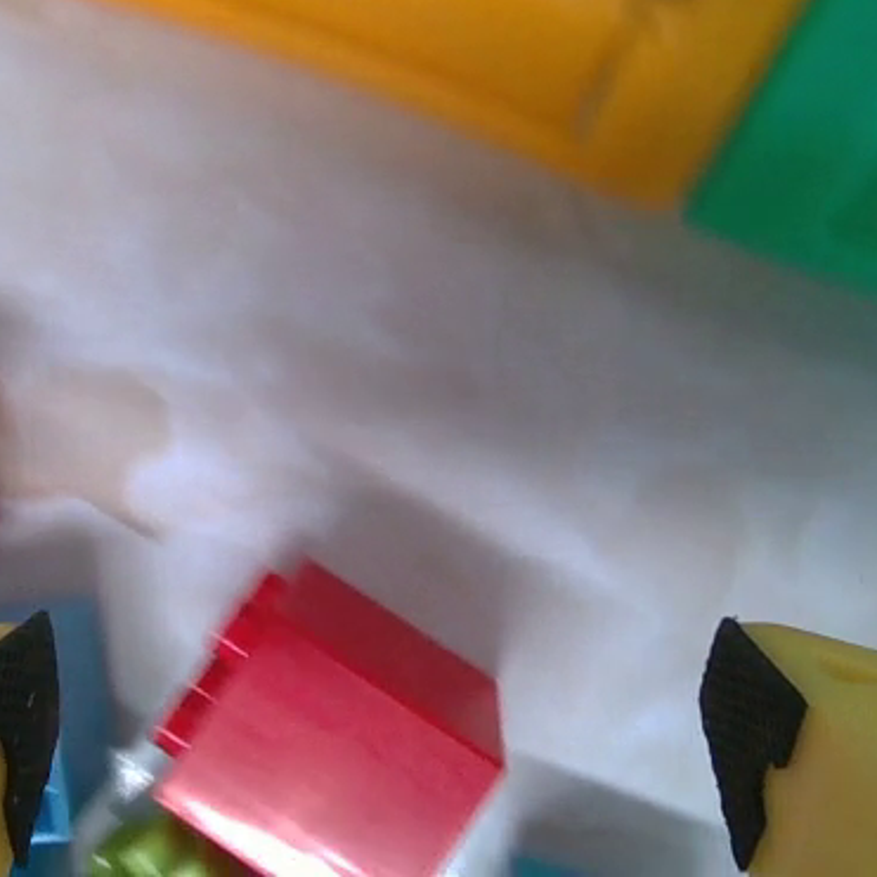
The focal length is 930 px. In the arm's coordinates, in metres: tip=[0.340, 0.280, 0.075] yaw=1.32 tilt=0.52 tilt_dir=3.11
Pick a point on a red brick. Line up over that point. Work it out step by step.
Red brick: at (339, 712)
Going straight down, the gripper lands at: (420, 550)
Error right in the image ≈ -0.009 m
Error up in the image ≈ -0.016 m
Image right, in the arm's axes = (cos(yaw), sin(yaw)) = (cos(1.32), sin(1.32)) = (0.248, 0.969)
Image up, in the arm's axes = (-sin(yaw), cos(yaw)) = (-0.969, 0.248)
Move = error right × image right + error up × image up = -0.009 × (0.248, 0.969) + (-0.016) × (-0.969, 0.248) = (0.013, -0.013) m
New position = tip + move = (0.340, 0.280) + (0.013, -0.013) = (0.353, 0.267) m
Distance to move = √(0.013² + (-0.013)²) = 0.018 m
Lined up already (within 0.02 m)? 0.018 < 0.02, so yes
